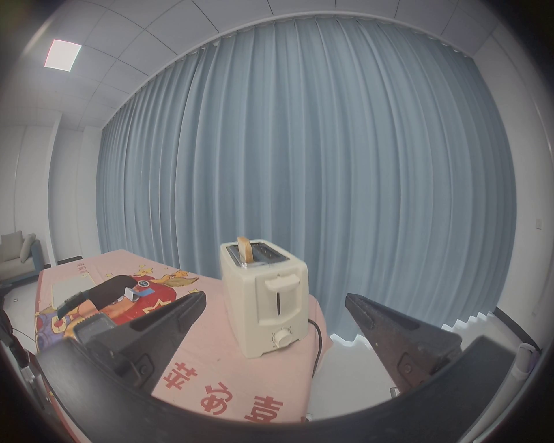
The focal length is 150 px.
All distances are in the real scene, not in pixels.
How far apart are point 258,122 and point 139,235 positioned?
5.839ft

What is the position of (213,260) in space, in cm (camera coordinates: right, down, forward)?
(-50.4, 30.7, 111.0)

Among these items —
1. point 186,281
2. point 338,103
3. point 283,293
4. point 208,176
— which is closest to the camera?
point 283,293

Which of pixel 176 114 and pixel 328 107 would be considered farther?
pixel 176 114

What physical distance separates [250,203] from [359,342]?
129.8 centimetres

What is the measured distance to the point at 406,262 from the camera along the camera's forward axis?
0.732 metres

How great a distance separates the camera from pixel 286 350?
0.716 feet

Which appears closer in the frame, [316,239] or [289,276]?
[289,276]

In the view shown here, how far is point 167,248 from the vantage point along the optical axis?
120.4 centimetres

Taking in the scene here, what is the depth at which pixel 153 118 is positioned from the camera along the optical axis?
1.157 metres

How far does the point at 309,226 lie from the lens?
2.839 ft

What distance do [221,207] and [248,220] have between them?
0.221 m

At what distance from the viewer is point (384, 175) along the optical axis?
73.6 centimetres

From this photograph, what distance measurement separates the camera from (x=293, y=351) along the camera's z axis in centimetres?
21.6

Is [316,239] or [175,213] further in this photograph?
[175,213]

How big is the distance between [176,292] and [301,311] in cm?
38.5

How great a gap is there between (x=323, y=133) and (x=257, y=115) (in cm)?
47.6

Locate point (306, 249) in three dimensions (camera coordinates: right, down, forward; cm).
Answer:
(17.8, 16.7, 87.6)

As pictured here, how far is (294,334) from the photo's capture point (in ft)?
0.748

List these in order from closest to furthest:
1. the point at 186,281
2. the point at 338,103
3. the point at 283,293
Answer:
the point at 283,293, the point at 186,281, the point at 338,103

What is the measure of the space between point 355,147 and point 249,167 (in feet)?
2.174

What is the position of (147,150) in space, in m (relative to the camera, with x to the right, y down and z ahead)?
(-1.392, -0.767, 1.206)

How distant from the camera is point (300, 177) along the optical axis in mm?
854
